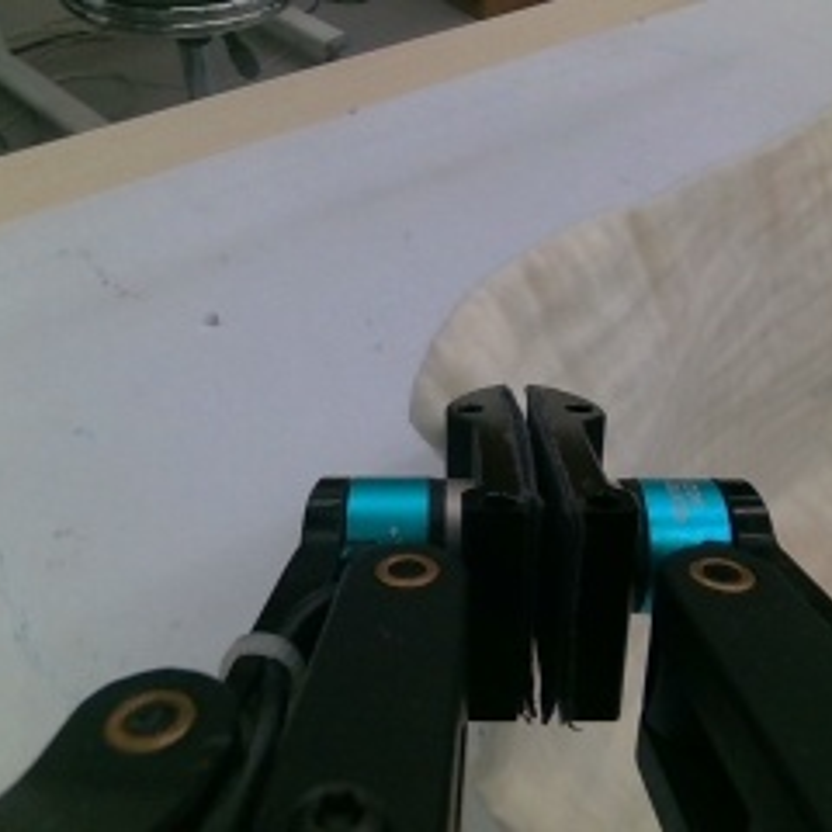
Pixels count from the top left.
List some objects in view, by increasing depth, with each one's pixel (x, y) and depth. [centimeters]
- black cable: [265, 733]; 7.1 cm
- black cable: [310, 608]; 9.4 cm

